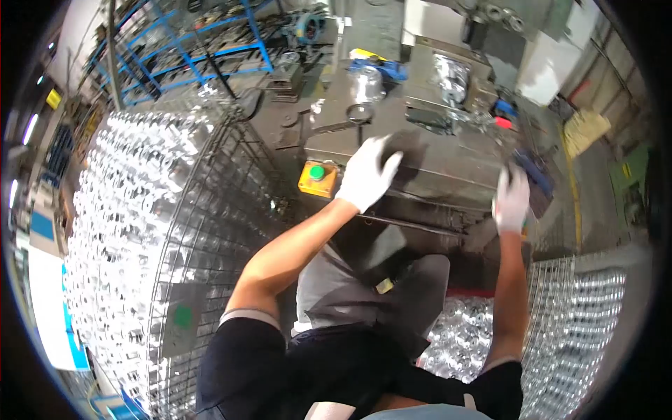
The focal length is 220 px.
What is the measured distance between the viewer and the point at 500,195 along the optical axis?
33.4cm

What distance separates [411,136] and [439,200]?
0.731 ft

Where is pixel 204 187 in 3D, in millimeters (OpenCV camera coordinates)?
(-312, -23, 449)

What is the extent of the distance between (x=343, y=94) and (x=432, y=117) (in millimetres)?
1003

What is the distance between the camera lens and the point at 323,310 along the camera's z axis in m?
0.492

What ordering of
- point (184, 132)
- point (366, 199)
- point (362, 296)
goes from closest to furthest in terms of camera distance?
point (366, 199) < point (184, 132) < point (362, 296)

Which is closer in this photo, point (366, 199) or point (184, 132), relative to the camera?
point (366, 199)

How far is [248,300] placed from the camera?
0.913 feet

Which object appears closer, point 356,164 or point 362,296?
point 356,164

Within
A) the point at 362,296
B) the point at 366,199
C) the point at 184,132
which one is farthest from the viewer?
the point at 362,296

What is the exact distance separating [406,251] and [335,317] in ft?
2.188

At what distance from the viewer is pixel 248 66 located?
5.342 ft

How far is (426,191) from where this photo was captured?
54.2 cm

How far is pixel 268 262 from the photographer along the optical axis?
32.2 centimetres

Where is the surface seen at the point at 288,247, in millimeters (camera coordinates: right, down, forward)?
(-74, 81, 333)

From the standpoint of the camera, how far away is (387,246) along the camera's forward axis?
1086 millimetres

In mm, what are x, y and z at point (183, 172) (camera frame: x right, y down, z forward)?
(-349, -58, 406)

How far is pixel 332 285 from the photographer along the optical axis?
1.860ft

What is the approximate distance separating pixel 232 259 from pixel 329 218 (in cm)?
49.8

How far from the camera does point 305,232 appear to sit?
1.129ft

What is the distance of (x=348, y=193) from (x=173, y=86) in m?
2.618

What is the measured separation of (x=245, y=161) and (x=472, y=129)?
0.648 metres

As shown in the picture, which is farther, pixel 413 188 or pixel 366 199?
pixel 413 188
